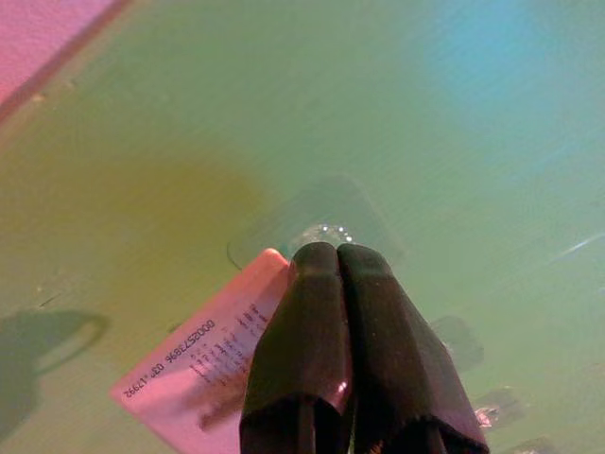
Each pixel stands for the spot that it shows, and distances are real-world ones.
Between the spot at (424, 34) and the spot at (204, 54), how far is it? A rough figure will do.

7cm

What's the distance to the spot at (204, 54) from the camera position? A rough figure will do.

11cm

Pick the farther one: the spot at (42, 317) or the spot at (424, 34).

the spot at (42, 317)

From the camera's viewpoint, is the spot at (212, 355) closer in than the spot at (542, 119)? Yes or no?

yes

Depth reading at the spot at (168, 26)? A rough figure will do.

10cm

